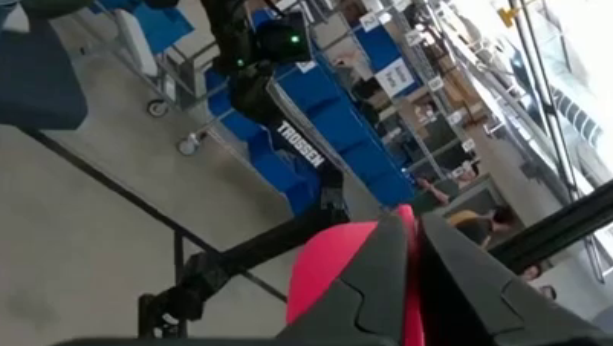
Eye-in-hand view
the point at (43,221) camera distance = 207.6 centimetres
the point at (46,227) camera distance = 207.1 centimetres
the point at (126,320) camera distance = 215.2 centimetres
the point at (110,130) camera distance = 286.2 centimetres
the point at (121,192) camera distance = 261.7 centimetres
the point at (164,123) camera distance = 346.5 centimetres
